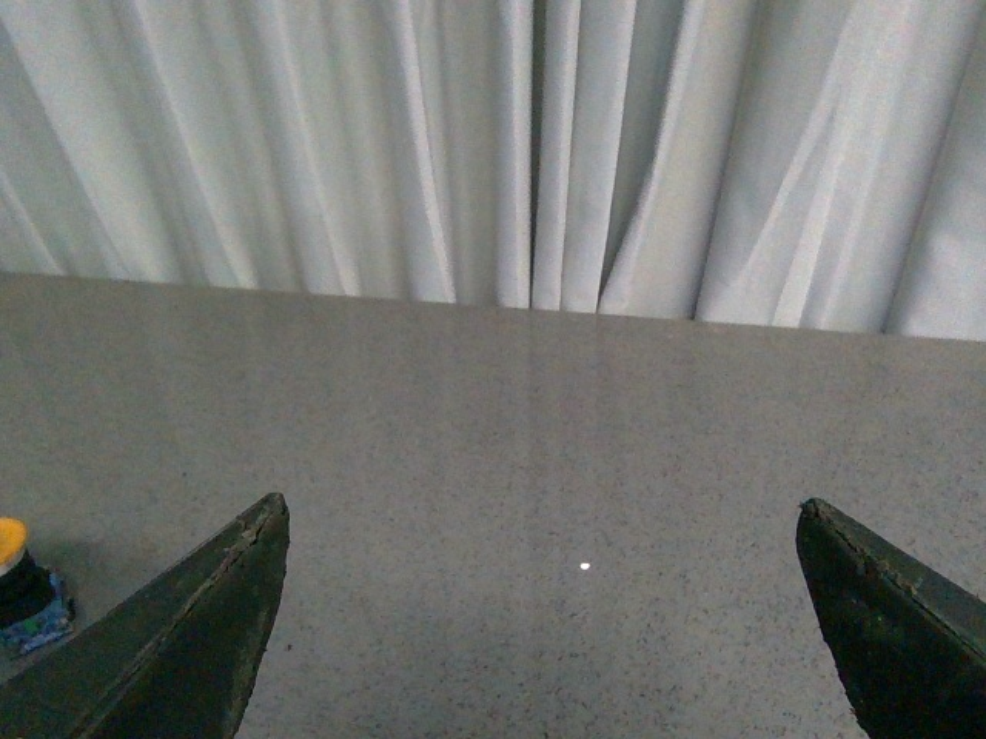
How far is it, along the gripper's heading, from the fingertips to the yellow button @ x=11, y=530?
6.7 in
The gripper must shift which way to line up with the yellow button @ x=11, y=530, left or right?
Left
